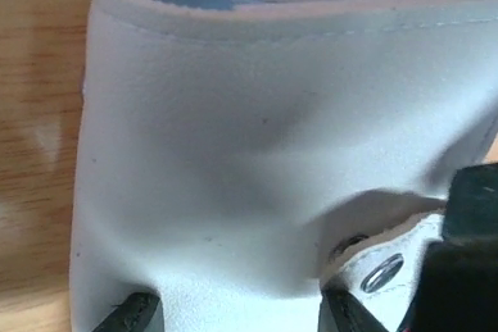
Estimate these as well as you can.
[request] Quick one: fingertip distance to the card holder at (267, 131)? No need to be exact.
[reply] 4cm.
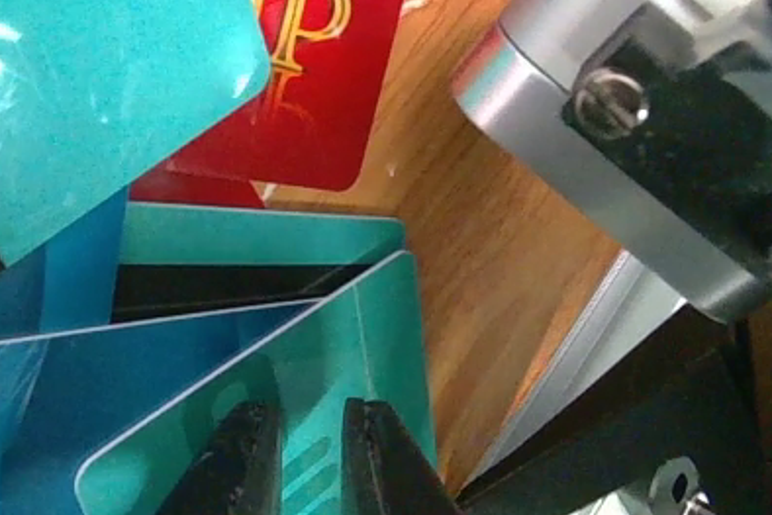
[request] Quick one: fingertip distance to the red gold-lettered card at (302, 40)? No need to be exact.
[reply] 5cm.
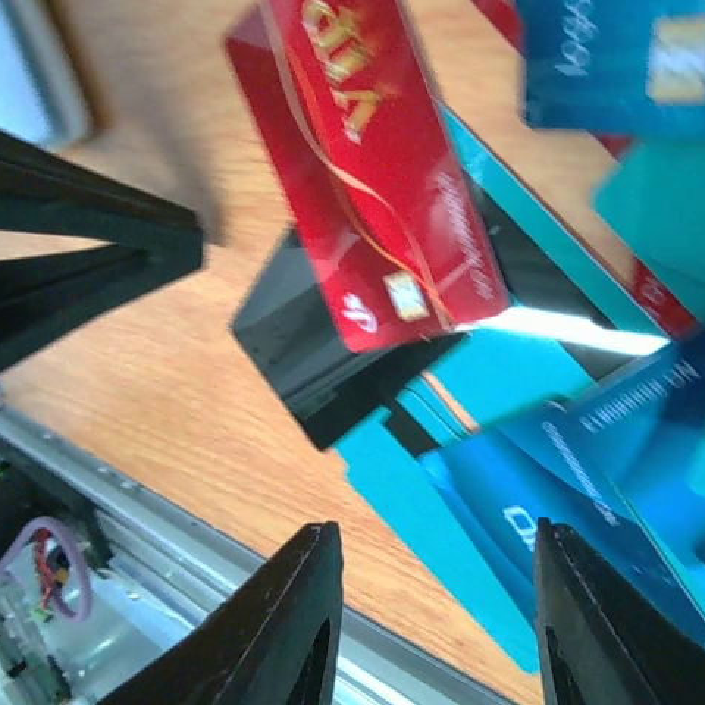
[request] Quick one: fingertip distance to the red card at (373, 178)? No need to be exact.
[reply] 8cm.
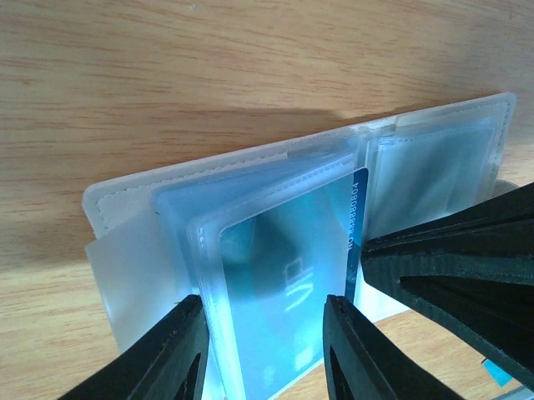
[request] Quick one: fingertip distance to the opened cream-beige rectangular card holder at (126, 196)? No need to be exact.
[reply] 5cm.
